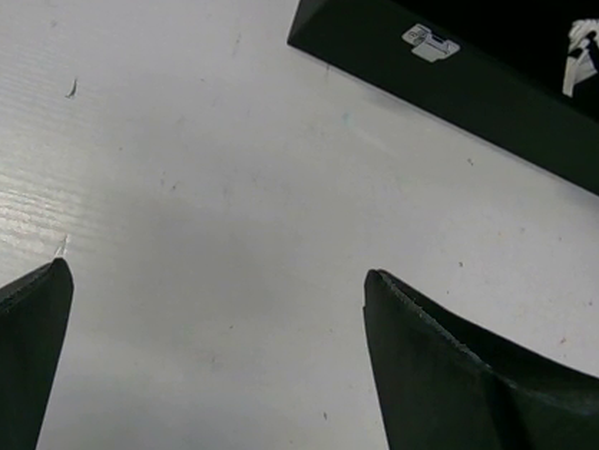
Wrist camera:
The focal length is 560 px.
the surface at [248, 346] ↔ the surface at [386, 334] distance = 8.2 inches.
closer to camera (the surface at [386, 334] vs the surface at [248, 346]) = The surface at [386, 334].
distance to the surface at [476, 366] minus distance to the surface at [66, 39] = -8.6 inches.
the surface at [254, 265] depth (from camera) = 13.3 inches.
